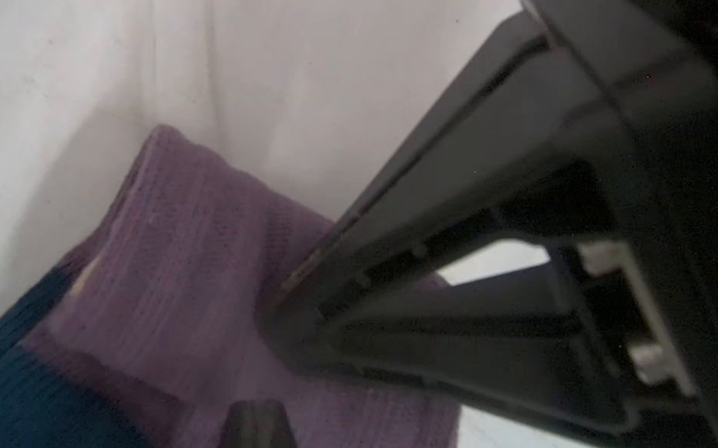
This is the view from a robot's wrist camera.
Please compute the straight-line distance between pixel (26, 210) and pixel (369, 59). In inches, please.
4.4
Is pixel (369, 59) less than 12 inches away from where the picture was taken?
Yes.
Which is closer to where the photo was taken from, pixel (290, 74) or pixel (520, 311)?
pixel (520, 311)
